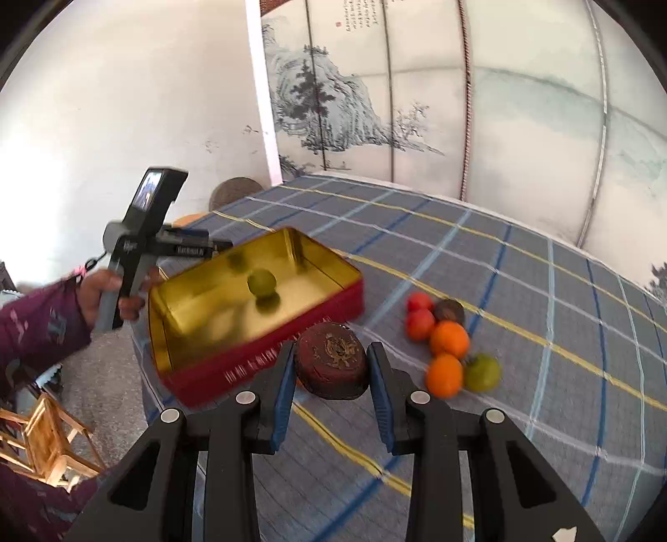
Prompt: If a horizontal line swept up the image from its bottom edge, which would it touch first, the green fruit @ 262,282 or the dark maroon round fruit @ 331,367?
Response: the dark maroon round fruit

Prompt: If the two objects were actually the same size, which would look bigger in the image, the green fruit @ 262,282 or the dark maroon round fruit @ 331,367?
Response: the dark maroon round fruit

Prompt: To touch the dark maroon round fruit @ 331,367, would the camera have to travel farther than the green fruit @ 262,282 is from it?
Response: no

